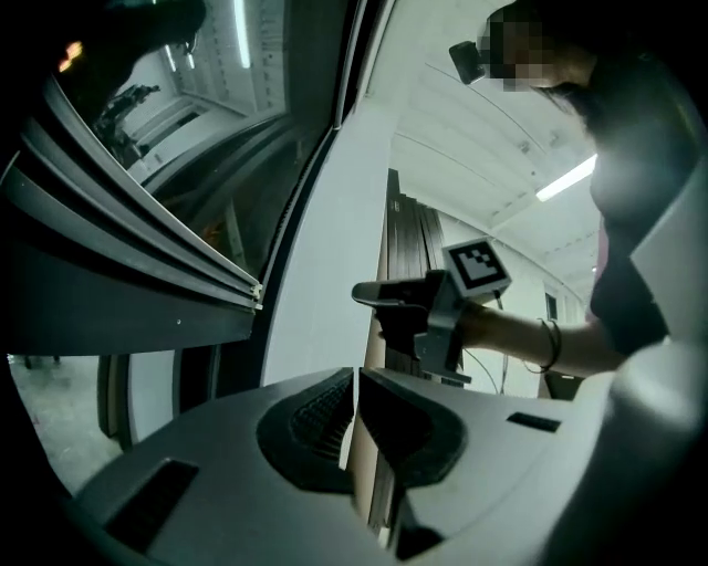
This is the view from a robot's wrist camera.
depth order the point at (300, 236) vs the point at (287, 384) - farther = The point at (300, 236)
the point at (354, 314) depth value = 455 millimeters
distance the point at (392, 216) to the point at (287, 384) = 687 millimeters
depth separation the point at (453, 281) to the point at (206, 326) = 29 millimeters
